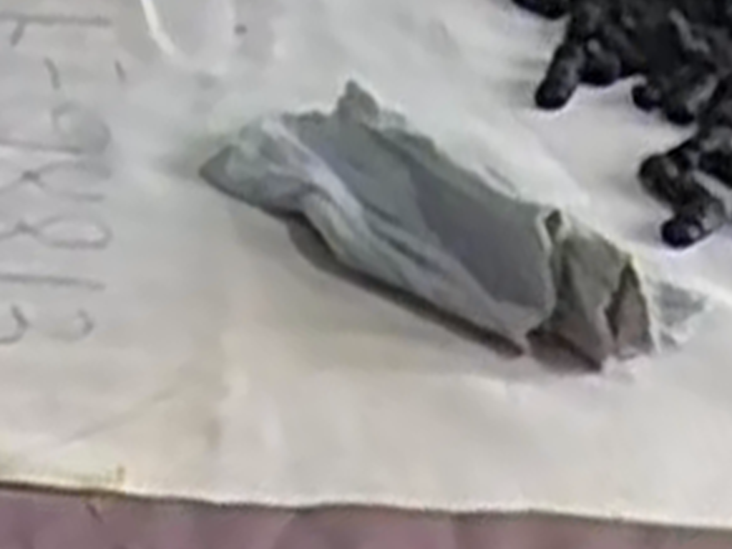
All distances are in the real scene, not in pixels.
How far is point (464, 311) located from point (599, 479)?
82 mm

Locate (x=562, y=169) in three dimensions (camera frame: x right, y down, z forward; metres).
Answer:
(0.073, -0.039, 0.741)

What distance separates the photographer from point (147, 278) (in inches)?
25.85

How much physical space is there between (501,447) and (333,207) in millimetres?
126

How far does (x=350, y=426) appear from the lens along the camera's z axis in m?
0.59

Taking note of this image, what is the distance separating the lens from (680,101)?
0.78m

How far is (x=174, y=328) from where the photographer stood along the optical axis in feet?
2.06

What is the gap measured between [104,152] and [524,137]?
16.6 cm

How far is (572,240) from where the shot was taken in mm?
624

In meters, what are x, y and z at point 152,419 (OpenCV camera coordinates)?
(-0.067, 0.046, 0.593)

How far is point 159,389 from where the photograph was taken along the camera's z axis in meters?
0.61

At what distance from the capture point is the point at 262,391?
606 mm

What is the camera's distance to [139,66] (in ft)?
2.56

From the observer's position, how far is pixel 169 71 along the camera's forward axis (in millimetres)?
780

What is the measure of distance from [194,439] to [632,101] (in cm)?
28.2

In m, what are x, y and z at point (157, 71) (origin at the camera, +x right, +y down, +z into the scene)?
(-0.086, -0.083, 0.776)

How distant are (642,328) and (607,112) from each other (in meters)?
0.18
